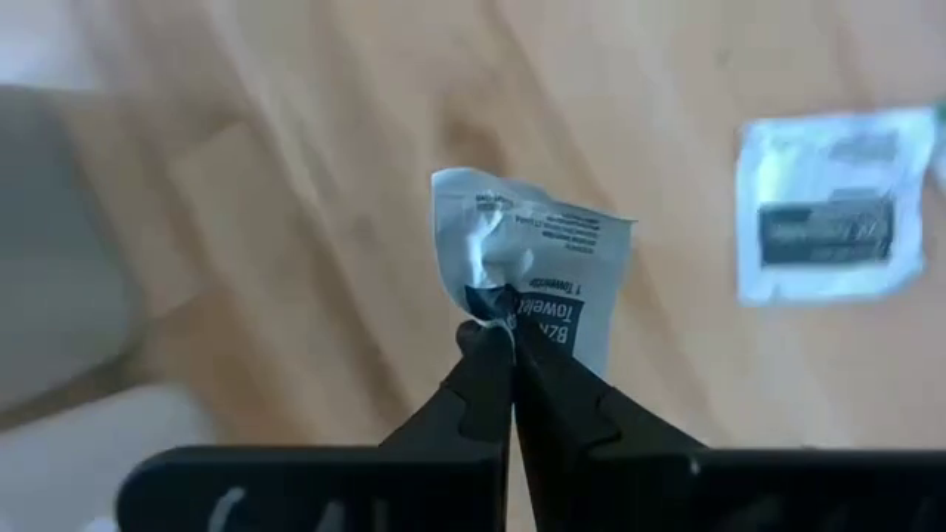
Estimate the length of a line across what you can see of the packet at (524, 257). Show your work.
True size ~ 3.1 cm
Endpoints: (499, 325), (548, 195)
Size in the image = sqrt((548 - 499)**2 + (325 - 195)**2) = 139 px
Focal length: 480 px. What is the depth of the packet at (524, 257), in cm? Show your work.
Distance from the camera = focal length * true size / size in the image = 480 * 3.1 / 139 = 10.7 cm
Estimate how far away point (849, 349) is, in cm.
14.9
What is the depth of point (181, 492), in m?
0.03
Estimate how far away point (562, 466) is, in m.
0.07
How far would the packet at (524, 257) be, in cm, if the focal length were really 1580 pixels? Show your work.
Distance from the camera = focal length * true size / size in the image = 1580 * 3.1 / 139 = 35.2 cm
